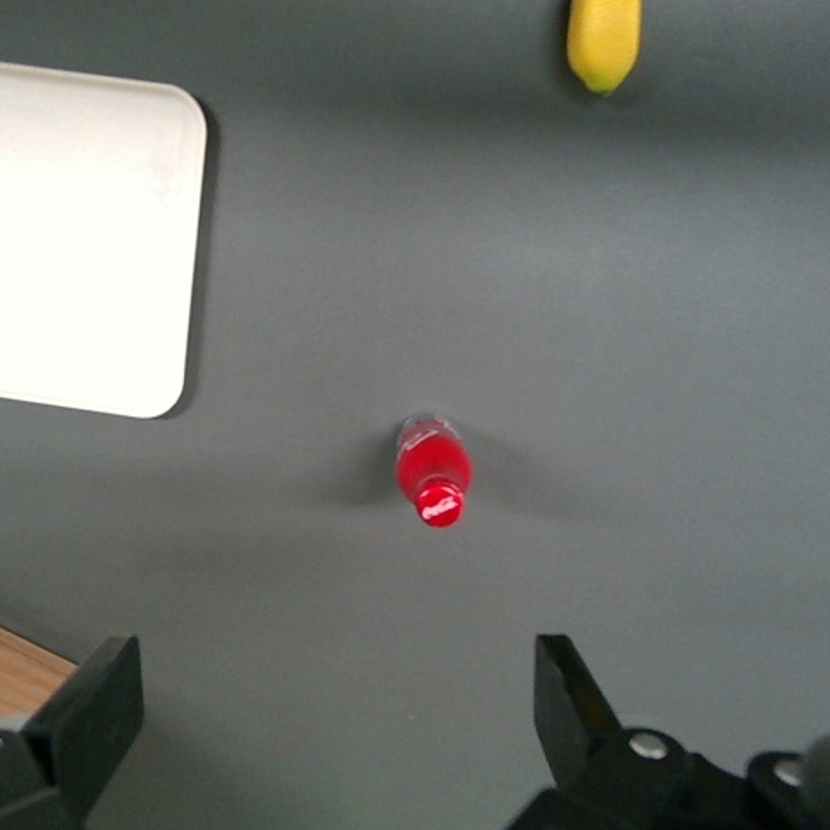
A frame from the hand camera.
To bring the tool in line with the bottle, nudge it right.
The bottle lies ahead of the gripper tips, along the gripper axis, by 10.6 inches.
